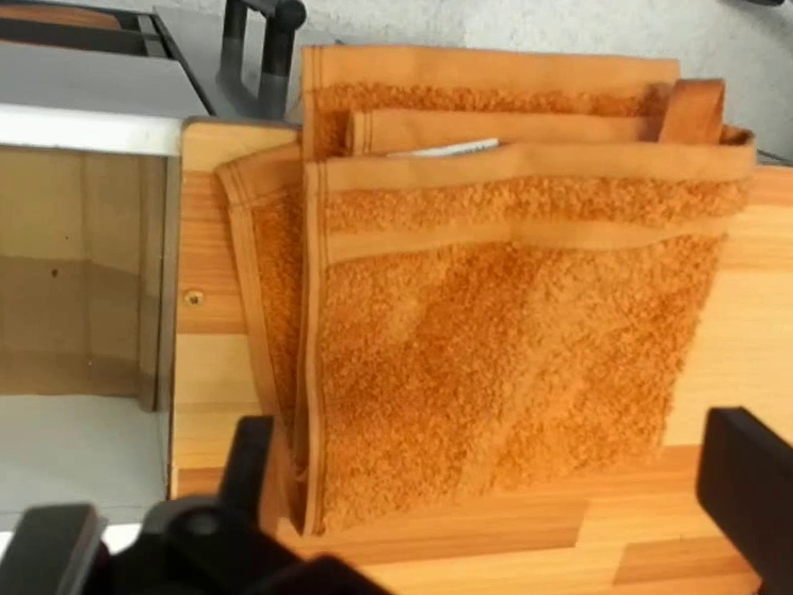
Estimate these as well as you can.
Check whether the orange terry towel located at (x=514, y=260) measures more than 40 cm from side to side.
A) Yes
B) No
B
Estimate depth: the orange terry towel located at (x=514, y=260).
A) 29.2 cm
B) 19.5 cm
A
